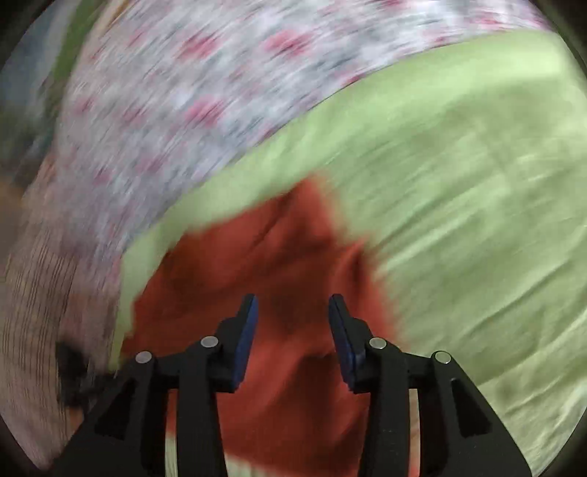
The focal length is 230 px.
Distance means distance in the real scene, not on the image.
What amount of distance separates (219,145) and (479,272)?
33.7 cm

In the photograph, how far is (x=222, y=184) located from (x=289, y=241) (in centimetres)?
16.2

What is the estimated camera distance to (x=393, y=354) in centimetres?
6.9

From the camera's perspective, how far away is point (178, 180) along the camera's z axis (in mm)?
349

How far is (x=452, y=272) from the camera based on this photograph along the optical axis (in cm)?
11.6

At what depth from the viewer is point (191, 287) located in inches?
10.49

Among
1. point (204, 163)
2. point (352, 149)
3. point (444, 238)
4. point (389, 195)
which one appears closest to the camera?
point (444, 238)

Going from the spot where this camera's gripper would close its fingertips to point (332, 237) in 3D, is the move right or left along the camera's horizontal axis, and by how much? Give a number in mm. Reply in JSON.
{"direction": "right", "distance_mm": 30}

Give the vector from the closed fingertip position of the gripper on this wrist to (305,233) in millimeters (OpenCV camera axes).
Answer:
(10, -44, 54)

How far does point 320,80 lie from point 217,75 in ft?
0.42

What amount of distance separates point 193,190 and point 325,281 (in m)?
0.28

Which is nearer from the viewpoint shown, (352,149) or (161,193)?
(352,149)

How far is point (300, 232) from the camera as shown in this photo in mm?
187

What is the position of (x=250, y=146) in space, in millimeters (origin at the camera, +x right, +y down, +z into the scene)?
(-57, -131, 283)

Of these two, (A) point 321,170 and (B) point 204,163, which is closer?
(A) point 321,170

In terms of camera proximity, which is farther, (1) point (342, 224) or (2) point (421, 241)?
(1) point (342, 224)

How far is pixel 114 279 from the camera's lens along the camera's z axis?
0.46 m

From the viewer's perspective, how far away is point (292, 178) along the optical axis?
0.25 m

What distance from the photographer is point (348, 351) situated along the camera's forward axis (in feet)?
0.25

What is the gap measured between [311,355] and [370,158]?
6.64 inches

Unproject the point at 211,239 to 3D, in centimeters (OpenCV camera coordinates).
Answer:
(-10.1, -0.4, 27.1)

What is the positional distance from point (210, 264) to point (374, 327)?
19.8 centimetres

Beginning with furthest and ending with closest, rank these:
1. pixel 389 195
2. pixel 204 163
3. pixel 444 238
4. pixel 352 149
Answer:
pixel 204 163 > pixel 352 149 > pixel 389 195 > pixel 444 238

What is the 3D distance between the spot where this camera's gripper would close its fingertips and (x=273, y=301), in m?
0.06

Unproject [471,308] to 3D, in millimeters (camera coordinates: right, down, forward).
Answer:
(108, 39, 100)

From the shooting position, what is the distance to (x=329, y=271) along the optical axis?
0.16 meters

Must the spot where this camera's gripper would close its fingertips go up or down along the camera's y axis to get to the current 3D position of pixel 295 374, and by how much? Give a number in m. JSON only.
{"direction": "down", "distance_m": 0.061}
